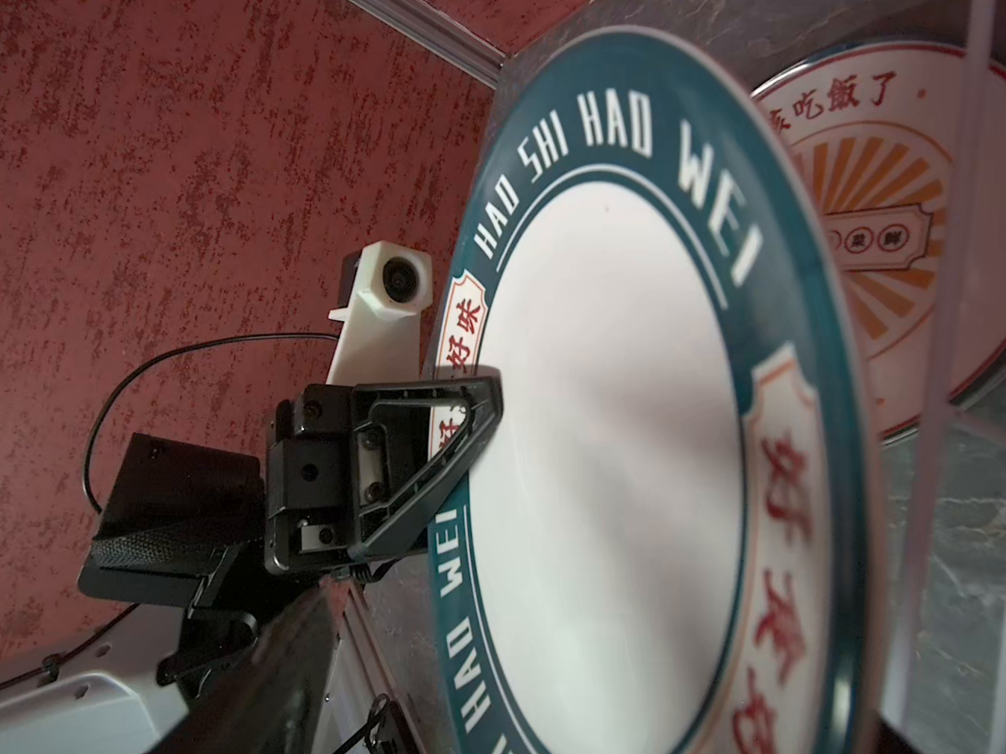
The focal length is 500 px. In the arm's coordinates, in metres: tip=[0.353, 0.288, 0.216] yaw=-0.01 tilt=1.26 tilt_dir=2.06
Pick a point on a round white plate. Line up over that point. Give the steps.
Round white plate: pixel (656, 547)
Going straight down, the gripper lands at: (627, 621)
Gap right in the image ≈ 0.013 m
Gap up in the image ≈ 0.012 m
Image right, in the arm's axes = (cos(yaw), sin(yaw)) = (cos(-0.01), sin(-0.01)) = (1.000, -0.010)
Image up, in the arm's axes = (-sin(yaw), cos(yaw)) = (0.010, 1.000)
Move = gap right · image right + gap up · image up = 0.013 · (1.000, -0.010) + 0.012 · (0.010, 1.000) = (0.013, 0.012) m
New position = tip + move = (0.353, 0.288) + (0.013, 0.012) = (0.366, 0.300) m
Length of the move = √(0.013² + 0.012²) = 0.018 m
Lined up before the move (within 0.02 m)? 0.018 < 0.02, so yes
